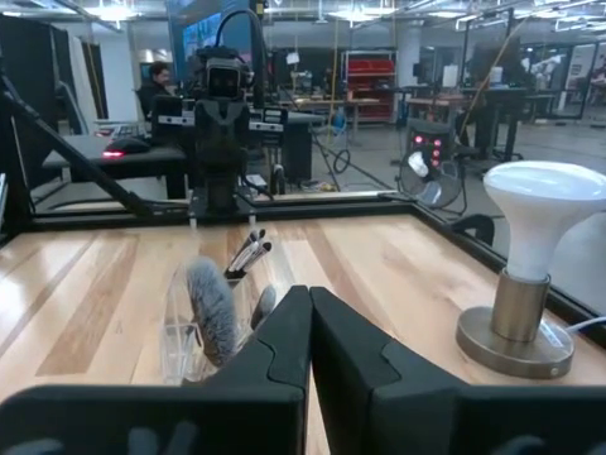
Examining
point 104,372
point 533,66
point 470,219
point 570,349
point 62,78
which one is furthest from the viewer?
point 533,66

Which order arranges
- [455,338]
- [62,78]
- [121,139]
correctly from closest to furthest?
[455,338] → [121,139] → [62,78]

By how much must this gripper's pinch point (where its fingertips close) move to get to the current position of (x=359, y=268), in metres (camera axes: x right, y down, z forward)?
(0.075, 0.038, 0.466)

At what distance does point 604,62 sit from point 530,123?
0.89m

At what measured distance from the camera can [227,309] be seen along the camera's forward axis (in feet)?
0.73

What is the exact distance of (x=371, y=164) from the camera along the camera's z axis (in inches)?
166.65

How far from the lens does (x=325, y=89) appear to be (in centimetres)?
465.4

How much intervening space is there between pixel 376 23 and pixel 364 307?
4711 mm

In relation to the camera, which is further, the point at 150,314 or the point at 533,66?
the point at 533,66

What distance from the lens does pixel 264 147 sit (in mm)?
583

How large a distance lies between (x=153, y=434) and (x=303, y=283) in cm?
49.8

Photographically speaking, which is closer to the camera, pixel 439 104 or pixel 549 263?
pixel 549 263

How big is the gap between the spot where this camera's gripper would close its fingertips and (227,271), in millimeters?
259

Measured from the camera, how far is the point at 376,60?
182.12 inches

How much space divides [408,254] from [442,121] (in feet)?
14.55

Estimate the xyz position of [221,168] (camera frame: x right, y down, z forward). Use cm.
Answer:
(-14.5, -10.3, 71.6)

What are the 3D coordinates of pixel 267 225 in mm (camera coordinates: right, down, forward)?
(-66, -3, 733)

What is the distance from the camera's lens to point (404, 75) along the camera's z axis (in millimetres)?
4728

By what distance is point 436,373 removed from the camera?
0.212 ft

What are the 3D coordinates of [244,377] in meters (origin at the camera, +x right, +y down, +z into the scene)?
(-0.009, 0.022, 0.060)

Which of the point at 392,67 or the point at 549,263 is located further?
the point at 392,67

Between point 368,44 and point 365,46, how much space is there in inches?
1.18

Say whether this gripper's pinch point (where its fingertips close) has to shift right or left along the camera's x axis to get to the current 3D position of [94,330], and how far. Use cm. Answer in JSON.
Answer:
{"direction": "left", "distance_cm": 22.2}

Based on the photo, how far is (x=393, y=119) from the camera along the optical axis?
4867mm

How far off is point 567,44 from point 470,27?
1.07 m

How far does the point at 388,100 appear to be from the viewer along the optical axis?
4.79 metres

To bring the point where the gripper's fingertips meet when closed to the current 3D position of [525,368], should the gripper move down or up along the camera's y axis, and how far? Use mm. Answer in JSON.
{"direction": "down", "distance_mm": 103}
